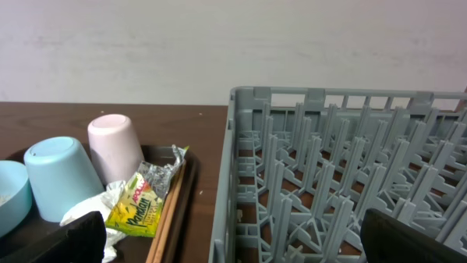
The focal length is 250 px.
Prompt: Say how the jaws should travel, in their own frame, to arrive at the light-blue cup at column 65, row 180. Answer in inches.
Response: Using the gripper's own axes, the move from the fingertips to the light-blue cup at column 65, row 180 is 7.5 inches to the left, 3.5 inches down and 6.5 inches forward.

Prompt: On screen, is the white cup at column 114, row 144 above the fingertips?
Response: Yep.

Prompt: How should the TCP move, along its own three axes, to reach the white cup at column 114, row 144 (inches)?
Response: Using the gripper's own axes, the move from the fingertips to the white cup at column 114, row 144 is 6.2 inches to the left, 2.9 inches down and 8.9 inches forward.

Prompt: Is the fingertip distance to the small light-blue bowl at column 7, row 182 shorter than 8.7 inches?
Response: nope

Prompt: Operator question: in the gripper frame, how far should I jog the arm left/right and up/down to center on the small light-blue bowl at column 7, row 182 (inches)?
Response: It's 12.0 inches to the left and 4.7 inches down.

